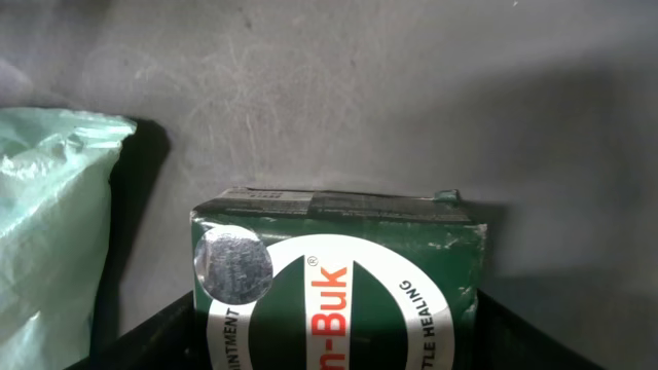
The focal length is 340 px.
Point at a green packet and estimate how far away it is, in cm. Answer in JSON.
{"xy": [336, 276], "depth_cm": 7.1}
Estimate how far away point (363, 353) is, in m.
0.074
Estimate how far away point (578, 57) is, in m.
0.081
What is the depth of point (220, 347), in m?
0.077
